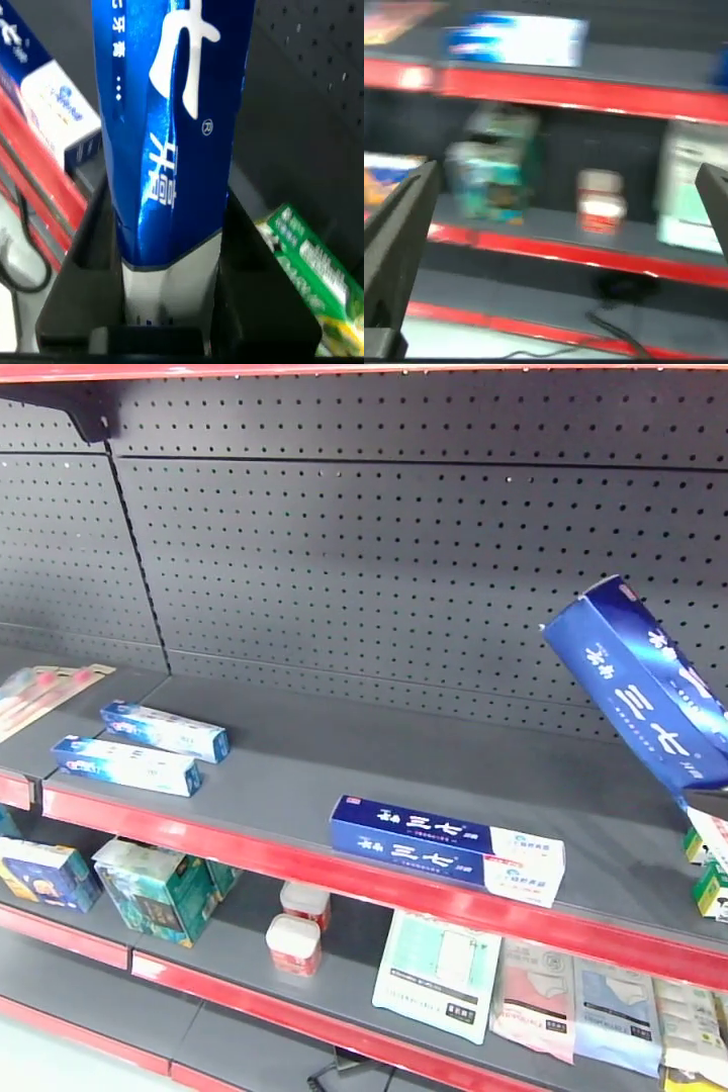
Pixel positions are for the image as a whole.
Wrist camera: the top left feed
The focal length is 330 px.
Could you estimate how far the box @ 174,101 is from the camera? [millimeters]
61
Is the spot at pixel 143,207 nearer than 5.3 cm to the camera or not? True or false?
False.
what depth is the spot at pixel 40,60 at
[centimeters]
25.7
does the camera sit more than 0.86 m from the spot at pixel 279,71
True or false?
False.
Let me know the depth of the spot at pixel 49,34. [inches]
13.3
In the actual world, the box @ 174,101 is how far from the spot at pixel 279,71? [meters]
0.392
